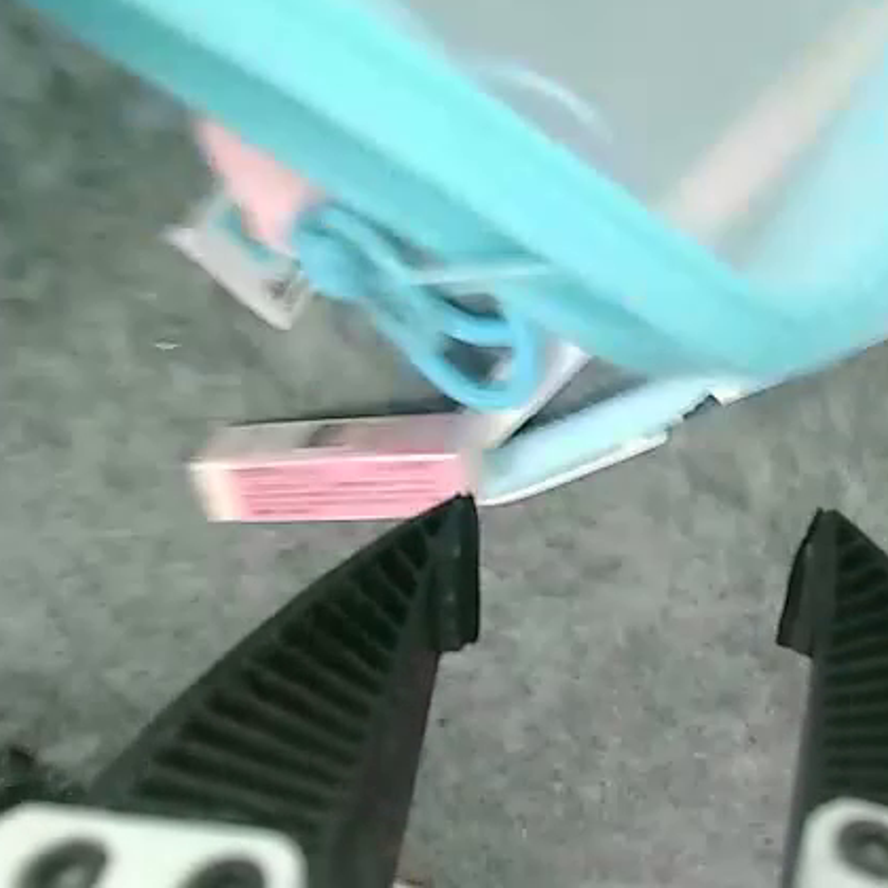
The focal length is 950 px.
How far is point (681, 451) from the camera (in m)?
0.218
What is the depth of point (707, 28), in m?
0.184
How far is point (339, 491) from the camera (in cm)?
21.0
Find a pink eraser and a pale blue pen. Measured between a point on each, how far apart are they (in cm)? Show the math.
Pink eraser: at (383, 466), depth ≈ 20.6 cm
Pale blue pen: at (626, 423), depth ≈ 20.7 cm
Gap across the image ≈ 5.3 cm
Depth gap = 20.7 - 20.6 = 0.1 cm
Straight-line distance = √(gap across the image² + depth gap²) = √(5.3² + 0.1²) = 5.3 cm
